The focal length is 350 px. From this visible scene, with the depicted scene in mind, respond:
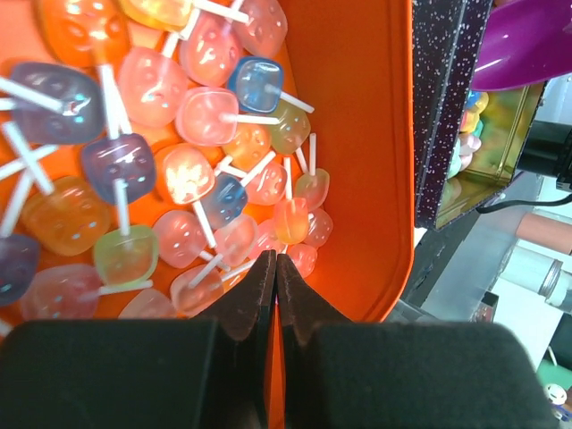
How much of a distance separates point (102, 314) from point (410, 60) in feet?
0.446

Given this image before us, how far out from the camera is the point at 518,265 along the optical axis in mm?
785

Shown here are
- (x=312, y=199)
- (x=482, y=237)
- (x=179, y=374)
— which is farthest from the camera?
(x=482, y=237)

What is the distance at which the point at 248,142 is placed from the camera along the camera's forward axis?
0.139 metres

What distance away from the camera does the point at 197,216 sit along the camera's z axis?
13.5 centimetres

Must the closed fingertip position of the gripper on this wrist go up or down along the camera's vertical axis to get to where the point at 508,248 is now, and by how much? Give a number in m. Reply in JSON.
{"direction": "down", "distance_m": 0.052}

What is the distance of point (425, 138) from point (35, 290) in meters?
0.168

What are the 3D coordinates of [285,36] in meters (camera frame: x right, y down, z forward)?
(0.003, -0.072, 0.138)

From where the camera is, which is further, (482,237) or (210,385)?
(482,237)

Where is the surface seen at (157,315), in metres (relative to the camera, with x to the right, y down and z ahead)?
(-0.048, 0.039, 0.140)

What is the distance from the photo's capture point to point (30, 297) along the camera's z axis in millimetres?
103

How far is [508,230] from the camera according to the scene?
70.6cm

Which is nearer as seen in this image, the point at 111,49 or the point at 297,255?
the point at 111,49

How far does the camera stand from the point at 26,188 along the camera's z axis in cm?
9.3

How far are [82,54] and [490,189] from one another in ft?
0.972

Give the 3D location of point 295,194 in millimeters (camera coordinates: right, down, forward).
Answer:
(8, -11, 173)

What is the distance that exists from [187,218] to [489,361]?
0.116 m

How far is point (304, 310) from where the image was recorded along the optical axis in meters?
0.084

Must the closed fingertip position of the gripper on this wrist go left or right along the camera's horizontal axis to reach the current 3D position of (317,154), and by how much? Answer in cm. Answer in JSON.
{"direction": "right", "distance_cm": 2.1}

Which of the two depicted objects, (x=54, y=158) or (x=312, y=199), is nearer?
(x=54, y=158)

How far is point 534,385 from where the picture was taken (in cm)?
3.0

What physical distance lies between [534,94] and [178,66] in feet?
0.947

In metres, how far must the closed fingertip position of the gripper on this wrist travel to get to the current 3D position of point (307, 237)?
0.046

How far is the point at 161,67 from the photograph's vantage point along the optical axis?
107 millimetres

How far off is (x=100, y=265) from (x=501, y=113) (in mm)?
323

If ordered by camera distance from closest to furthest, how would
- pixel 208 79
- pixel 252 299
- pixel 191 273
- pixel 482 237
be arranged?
pixel 252 299
pixel 208 79
pixel 191 273
pixel 482 237

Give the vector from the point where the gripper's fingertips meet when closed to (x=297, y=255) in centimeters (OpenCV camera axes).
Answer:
(1.1, 0.2, 4.0)
